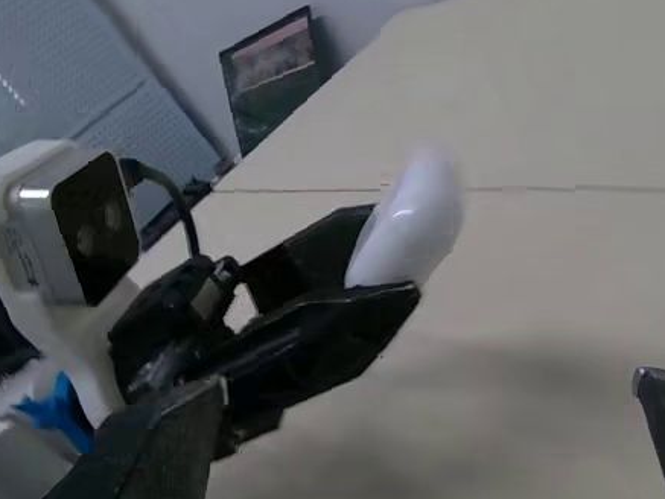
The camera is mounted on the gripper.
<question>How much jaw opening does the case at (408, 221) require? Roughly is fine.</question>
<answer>~3cm</answer>
